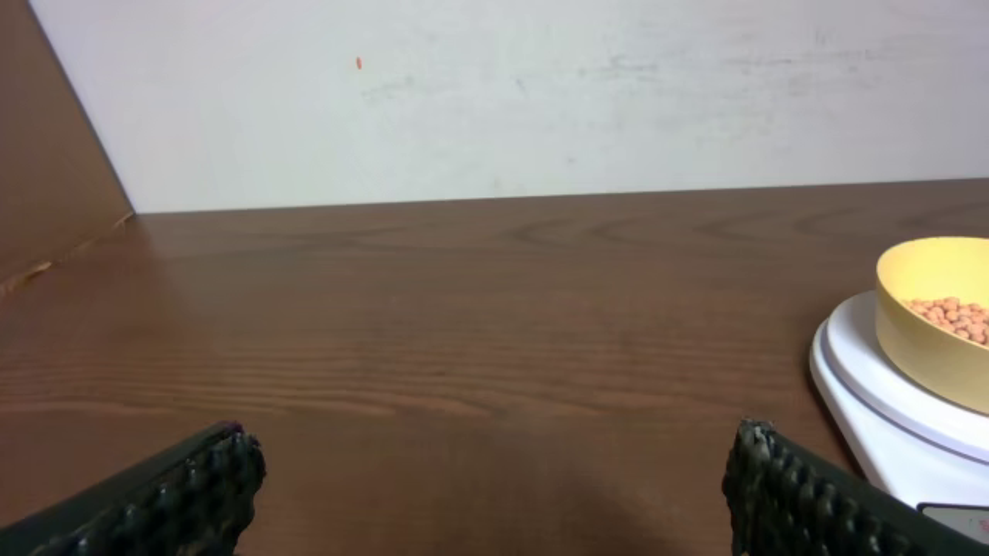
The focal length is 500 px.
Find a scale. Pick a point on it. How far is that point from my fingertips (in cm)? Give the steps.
Where the fingertips would meet: at (492, 456), depth ≈ 9.5 cm
Scale: at (915, 434), depth ≈ 25.2 cm
Forward = object depth − fingertip depth = 25.2 − 9.5 = 15.7 cm
Right of the fingertips ≈ 21.3 cm
Down from the fingertips ≈ 4.5 cm
Total distance = √(forward² + right² + down²) = √(15.7² + 21.3² + 4.5²) = 26.8 cm
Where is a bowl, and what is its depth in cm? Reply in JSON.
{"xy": [932, 269], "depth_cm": 29.9}
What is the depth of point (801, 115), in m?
0.543
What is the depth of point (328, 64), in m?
0.543
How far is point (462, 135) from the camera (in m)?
0.576
